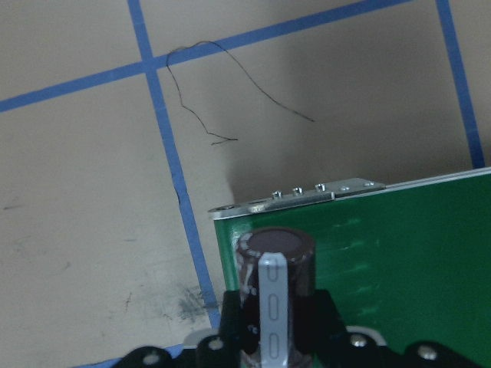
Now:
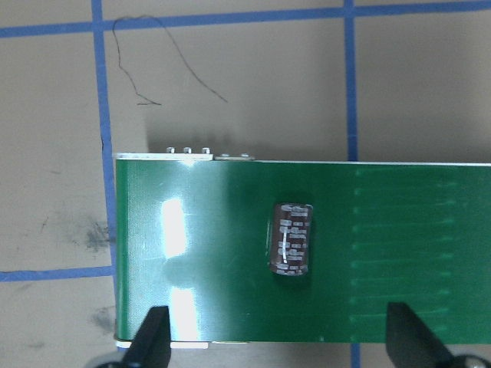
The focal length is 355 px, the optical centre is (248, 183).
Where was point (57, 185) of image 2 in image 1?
[136, 255]
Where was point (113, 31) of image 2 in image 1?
[168, 66]
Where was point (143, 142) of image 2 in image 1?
[225, 187]
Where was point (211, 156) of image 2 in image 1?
[331, 194]
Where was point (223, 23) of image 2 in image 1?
[293, 31]
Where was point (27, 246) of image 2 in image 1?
[113, 330]
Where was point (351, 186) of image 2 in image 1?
out of view
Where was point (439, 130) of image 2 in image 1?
out of view
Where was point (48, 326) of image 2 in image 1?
out of view
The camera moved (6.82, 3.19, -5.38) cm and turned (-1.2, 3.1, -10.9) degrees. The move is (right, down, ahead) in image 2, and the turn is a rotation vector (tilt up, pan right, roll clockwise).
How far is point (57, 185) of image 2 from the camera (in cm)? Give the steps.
Same point in image 1: (136, 255)
Lens distortion: small
With the camera's turn undone = (136, 255) rotated by (1.2, -3.1, 10.9) degrees = (104, 224)
Parallax in x = 104 - 57 = 47 px
Pixels from centre = 104 - 248 = -144 px
Depth = (focal length * move right - pixels from centre * move ahead) / parallax = (355 * 6.82 - (-144) * (-5.38)) / 47 = (2421.1 - 774.72) / 47 = 1646.38 / 47 = 35.0 cm
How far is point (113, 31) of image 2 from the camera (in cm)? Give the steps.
Same point in image 1: (168, 66)
Lens distortion: small
With the camera's turn undone = (168, 66) rotated by (1.2, -3.1, 10.9) degrees = (172, 41)
Parallax in x = 172 - 113 = 59 px
Pixels from centre = 172 - 248 = -76 px
Depth = (focal length * move right - pixels from centre * move ahead) / parallax = (355 * 6.82 - (-76) * (-5.38)) / 59 = (2421.1 - 408.88) / 59 = 2012.22 / 59 = 34.1 cm
